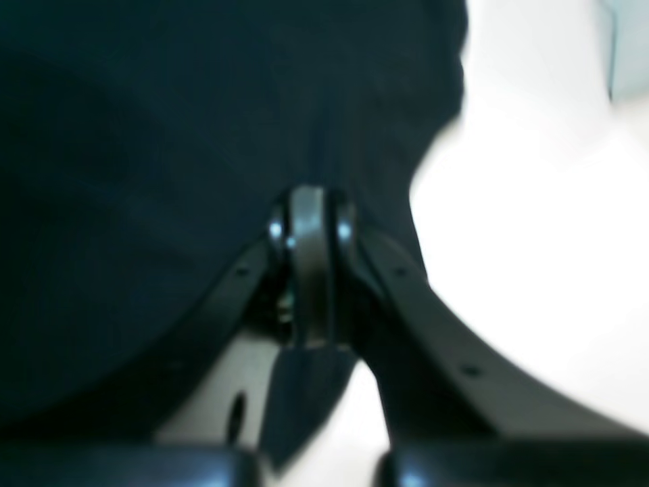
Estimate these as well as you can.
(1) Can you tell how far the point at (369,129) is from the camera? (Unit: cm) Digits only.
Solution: 21.8
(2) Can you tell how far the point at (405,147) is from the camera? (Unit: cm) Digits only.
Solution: 23.7
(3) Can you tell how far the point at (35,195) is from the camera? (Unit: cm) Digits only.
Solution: 15.1
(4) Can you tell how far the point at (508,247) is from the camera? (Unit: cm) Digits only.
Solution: 28.4
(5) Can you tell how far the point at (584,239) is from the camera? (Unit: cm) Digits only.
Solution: 33.6
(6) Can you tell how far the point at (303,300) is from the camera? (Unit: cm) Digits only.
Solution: 9.6
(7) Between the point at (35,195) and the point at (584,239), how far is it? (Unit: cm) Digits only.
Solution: 40.1
